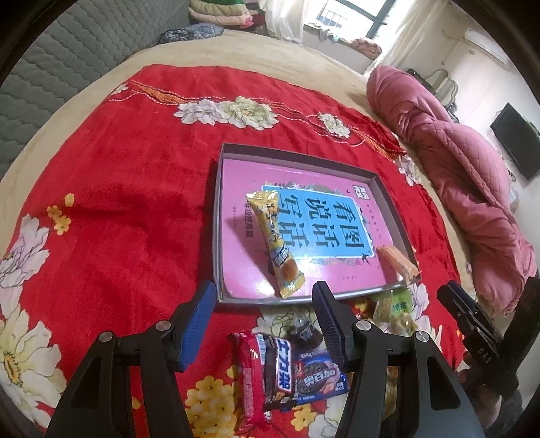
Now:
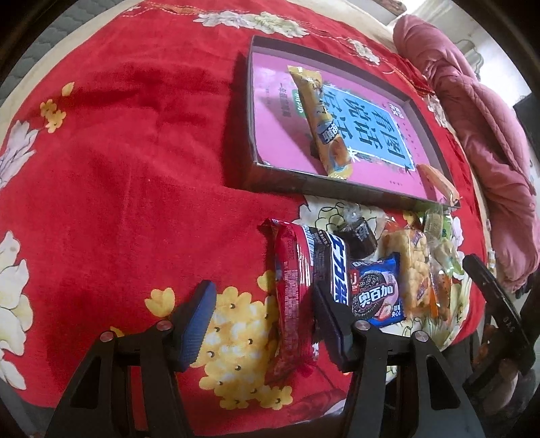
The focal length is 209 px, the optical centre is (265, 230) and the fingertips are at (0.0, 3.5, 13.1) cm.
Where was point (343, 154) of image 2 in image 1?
[293, 272]
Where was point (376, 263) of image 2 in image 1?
[320, 354]
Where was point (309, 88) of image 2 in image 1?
[263, 218]
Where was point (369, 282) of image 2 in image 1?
[312, 369]
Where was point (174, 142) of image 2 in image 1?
[161, 269]
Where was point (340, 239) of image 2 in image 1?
[287, 342]
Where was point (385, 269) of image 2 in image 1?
[327, 358]
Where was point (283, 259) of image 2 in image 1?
[242, 360]
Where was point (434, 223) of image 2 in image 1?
[383, 309]
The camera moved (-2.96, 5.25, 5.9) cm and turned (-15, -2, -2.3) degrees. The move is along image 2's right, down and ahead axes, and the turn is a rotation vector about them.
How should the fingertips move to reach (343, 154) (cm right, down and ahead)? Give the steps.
Same point in image 1: (293, 272)
Lens distortion: too large to triangulate
Depth by eye ≈ 15.6 cm
Right of the camera ≈ 6.4 cm
Down from the camera ≈ -6.3 cm
From the fingertips = (right, down, depth) - fingertips = (6.4, -6.3, 15.6) - (0.0, 3.5, 13.1) = (6.4, -9.8, 2.5) cm
If I closed now, would that point be between the fingertips? no
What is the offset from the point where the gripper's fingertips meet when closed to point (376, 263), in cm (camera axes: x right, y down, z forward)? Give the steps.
Same point in image 1: (320, 354)
Lens distortion: too large to triangulate
Depth by eye ≈ 14.7 cm
Right of the camera ≈ 8.8 cm
Down from the camera ≈ 2.6 cm
From the fingertips = (right, down, depth) - fingertips = (8.8, 2.6, 14.7) - (0.0, 3.5, 13.1) = (8.8, -0.9, 1.6) cm
If I closed now, would that point be between the fingertips? no
